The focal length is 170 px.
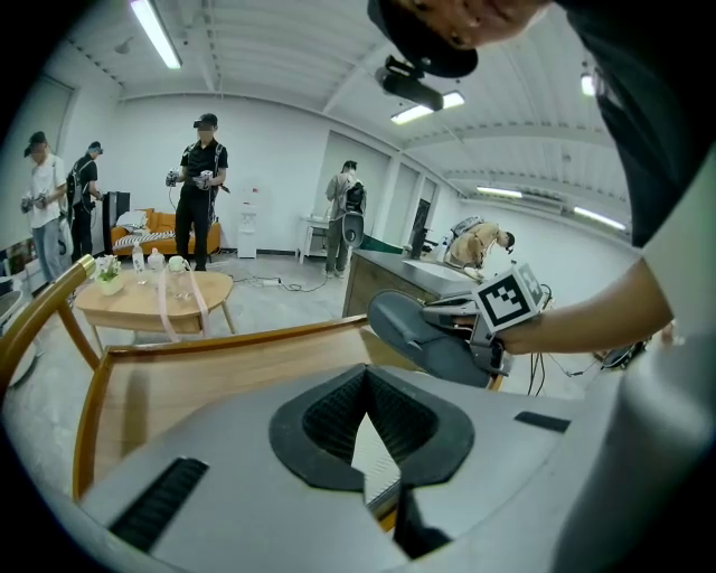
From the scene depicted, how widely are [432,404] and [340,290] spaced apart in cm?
210.7

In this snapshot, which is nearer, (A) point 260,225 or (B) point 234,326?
(B) point 234,326

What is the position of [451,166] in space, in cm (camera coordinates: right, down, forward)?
(219.0, -291.1, 339.0)

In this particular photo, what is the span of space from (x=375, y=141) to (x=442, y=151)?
1.440 m

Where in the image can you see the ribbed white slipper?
[375, 454]

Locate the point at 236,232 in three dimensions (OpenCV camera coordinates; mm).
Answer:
(-2128, -881, 2416)

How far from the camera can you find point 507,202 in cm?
335.8

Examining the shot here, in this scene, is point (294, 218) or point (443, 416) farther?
point (294, 218)

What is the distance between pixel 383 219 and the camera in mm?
3758

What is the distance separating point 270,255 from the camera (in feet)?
9.041

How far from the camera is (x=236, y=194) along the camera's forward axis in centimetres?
217.2

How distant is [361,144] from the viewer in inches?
114.03

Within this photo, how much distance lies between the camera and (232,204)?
86.68 inches

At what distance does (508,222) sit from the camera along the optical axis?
3.474 meters

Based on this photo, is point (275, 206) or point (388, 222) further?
point (388, 222)

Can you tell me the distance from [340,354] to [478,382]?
0.787ft

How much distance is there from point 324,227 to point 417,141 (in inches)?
101.58

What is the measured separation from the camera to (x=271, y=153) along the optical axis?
7.125 ft

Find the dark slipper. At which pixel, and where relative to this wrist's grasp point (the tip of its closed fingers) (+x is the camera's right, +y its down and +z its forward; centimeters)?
(431, 330), offset (11.8, 3.2, 18.1)
